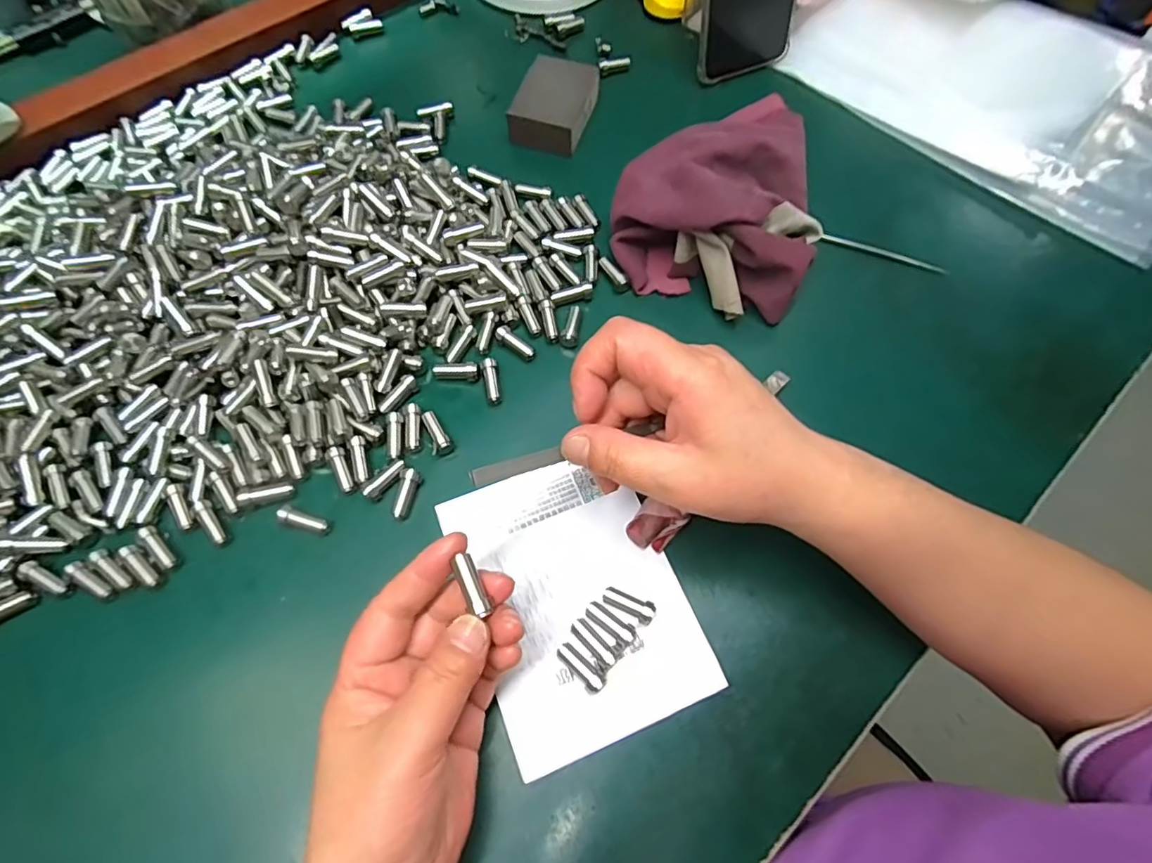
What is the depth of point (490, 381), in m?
0.332
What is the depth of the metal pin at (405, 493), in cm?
30.7
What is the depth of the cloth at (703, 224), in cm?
37.3
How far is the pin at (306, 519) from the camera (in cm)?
30.3
